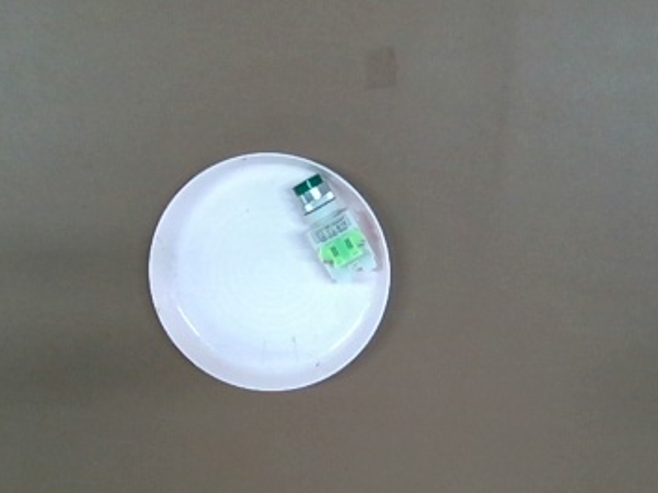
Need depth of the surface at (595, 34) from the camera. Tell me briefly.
Somewhere near 53.8 cm.
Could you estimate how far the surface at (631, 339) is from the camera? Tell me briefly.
About 56.8 cm from the camera.
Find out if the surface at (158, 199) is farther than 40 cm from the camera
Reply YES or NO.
YES
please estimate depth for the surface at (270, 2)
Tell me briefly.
Around 54.1 cm.
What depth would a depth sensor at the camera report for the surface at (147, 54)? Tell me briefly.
The surface at (147, 54) sits about 54.9 cm away.
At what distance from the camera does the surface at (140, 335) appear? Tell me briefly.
Close to 57.9 cm.
